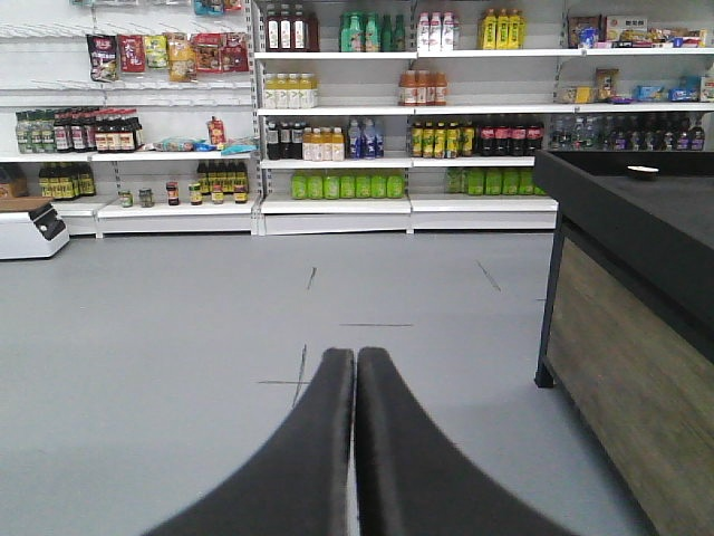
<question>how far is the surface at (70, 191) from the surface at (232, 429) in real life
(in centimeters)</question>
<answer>239.6 centimeters.</answer>
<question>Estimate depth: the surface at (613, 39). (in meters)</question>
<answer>3.164 meters.</answer>
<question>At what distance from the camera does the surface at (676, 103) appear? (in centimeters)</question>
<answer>307.4 centimeters.</answer>
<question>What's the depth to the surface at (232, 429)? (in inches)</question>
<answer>62.3 inches.</answer>
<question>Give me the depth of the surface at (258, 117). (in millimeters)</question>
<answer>3372 millimeters.</answer>
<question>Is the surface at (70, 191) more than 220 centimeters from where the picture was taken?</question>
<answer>Yes.</answer>
